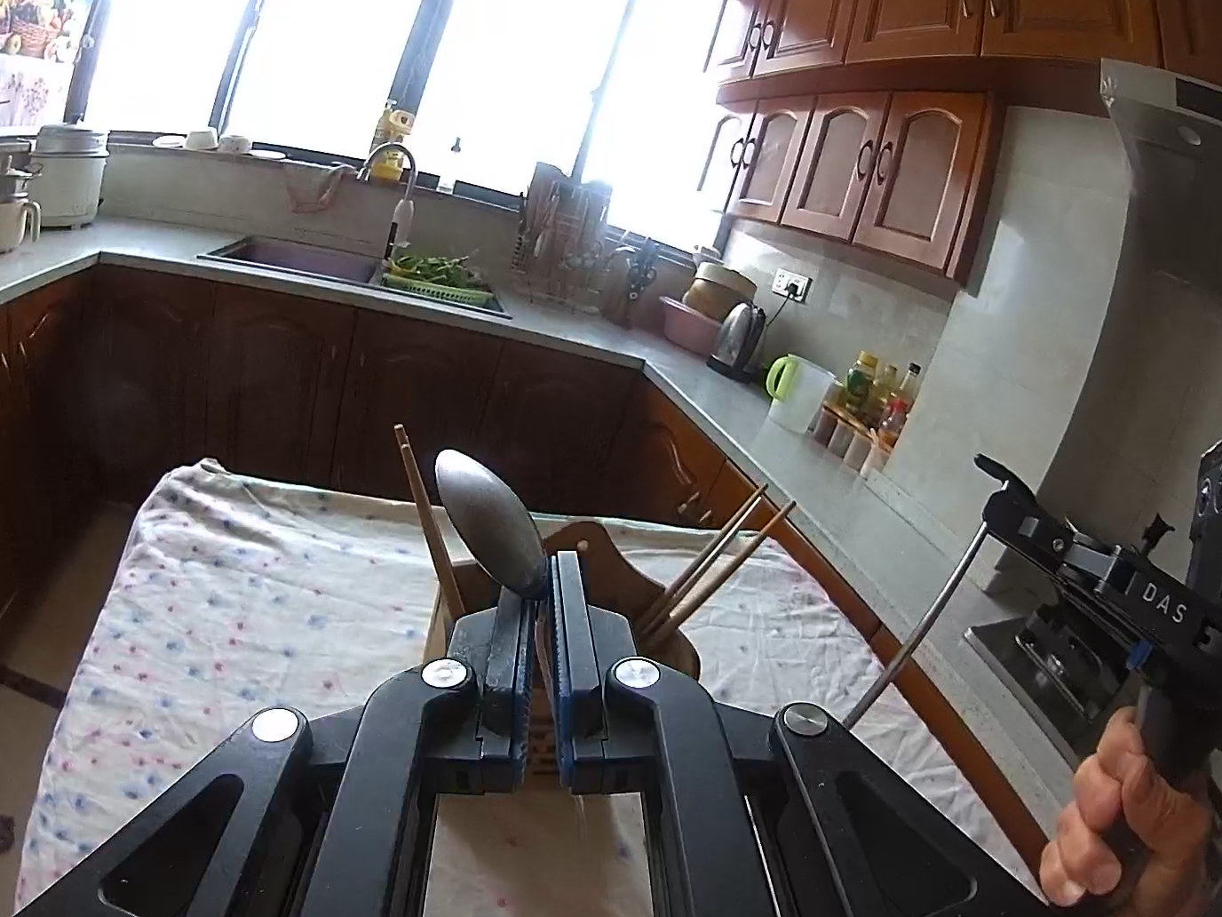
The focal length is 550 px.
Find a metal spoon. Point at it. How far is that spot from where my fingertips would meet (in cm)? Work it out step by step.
Where the fingertips would meet: at (533, 572), depth ≈ 13.1 cm
Metal spoon: at (493, 523), depth ≈ 10.6 cm
Forward = object depth - fingertip depth = 10.6 - 13.1 = -2.5 cm
Right of the fingertips ≈ -0.8 cm
Down from the fingertips ≈ -1.6 cm
Total distance = √(forward² + right² + down²) = √((-2.5)² + (-0.8)² + (-1.6)²) = 3.1 cm
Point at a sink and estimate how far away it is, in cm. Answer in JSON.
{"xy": [331, 259], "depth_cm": 149.9}
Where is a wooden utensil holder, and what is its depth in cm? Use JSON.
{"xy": [607, 557], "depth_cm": 31.1}
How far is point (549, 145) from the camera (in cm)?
178.3
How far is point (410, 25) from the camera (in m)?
1.506
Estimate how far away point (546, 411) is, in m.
1.390
